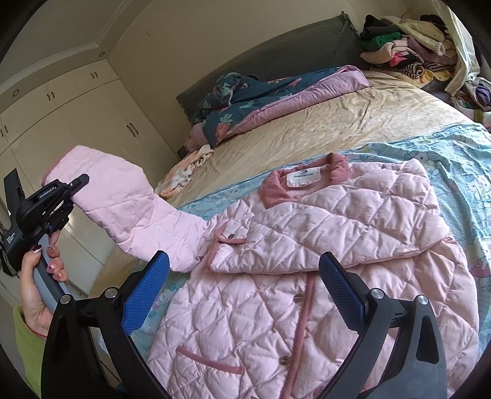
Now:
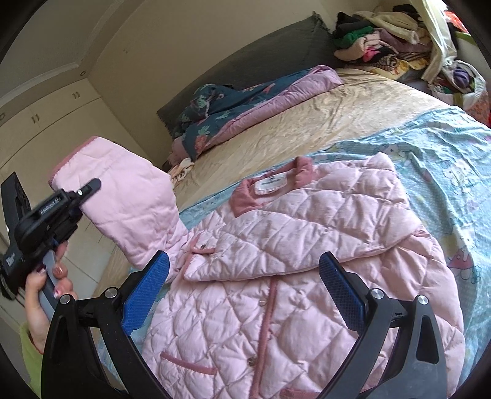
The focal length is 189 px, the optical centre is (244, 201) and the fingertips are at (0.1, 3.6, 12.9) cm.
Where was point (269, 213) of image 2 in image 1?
[306, 206]
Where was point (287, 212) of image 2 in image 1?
[326, 207]
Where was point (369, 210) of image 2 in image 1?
[407, 212]
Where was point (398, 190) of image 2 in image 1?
[431, 196]
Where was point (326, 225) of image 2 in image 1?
[367, 223]
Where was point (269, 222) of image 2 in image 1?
[308, 215]
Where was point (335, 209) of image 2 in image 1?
[375, 208]
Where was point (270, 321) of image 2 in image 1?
[307, 319]
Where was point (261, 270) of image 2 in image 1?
[300, 265]
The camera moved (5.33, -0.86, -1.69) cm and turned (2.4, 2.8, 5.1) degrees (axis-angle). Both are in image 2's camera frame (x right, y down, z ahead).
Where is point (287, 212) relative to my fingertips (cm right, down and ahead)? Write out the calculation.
Same point in image 1: (326, 207)
Lens distortion: too large to triangulate
Depth ~ 33.7 cm
Right of the camera ~ 7.9 cm
Down from the camera ~ 2.0 cm
From the fingertips = (right, down, depth) - fingertips = (7.9, 2.0, 33.7) - (0.1, 3.6, 12.9) = (7.8, -1.6, 20.8) cm
Would the fingertips close on that exact spot? no
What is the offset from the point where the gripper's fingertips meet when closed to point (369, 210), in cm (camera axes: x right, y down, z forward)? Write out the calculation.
Same point in image 1: (407, 212)
Lens distortion: too large to triangulate
Depth ~ 23.3 cm
Right of the camera ~ 18.4 cm
Down from the camera ~ 1.2 cm
From the fingertips = (right, down, depth) - fingertips = (18.4, 1.2, 23.3) - (0.1, 3.6, 12.9) = (18.3, -2.4, 10.4) cm
Would the fingertips close on that exact spot? no
